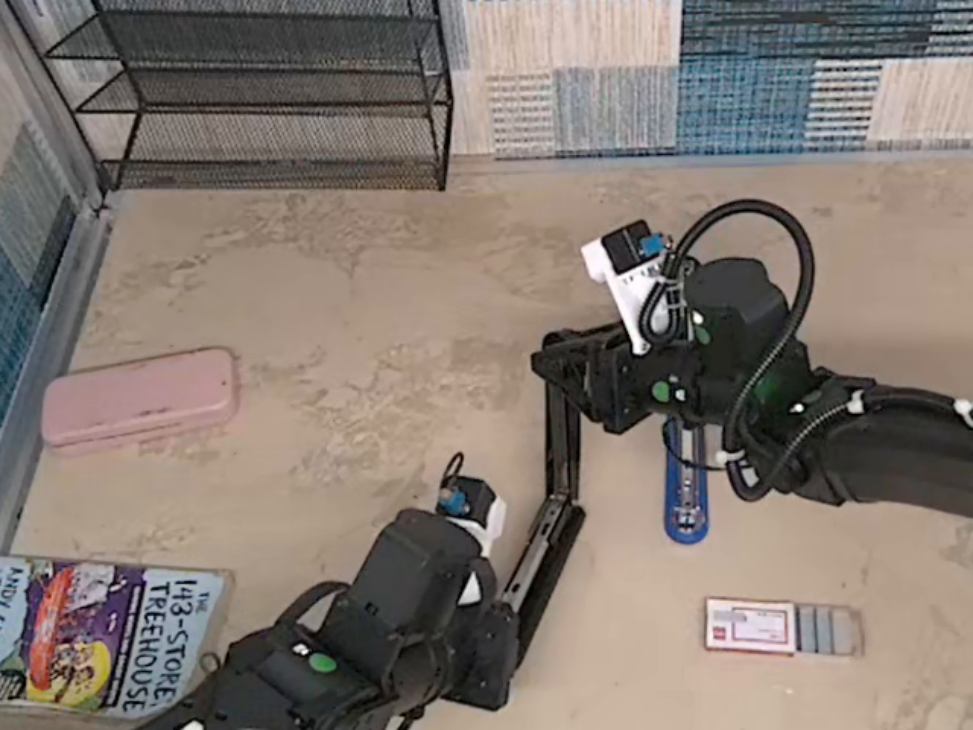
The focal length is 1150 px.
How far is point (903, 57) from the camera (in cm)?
120.1
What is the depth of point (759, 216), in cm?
81.5
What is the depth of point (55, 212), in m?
1.216
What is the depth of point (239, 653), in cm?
61.7
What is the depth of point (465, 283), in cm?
114.7
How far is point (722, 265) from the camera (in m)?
0.792
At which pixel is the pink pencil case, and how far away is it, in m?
(192, 388), 1.030 m
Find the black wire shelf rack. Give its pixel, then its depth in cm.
(221, 19), 113.3 cm
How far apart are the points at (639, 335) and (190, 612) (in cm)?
41.3
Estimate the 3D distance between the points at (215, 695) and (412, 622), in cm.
13.0
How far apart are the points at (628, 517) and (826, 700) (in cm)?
21.2
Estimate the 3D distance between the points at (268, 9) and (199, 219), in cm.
23.5
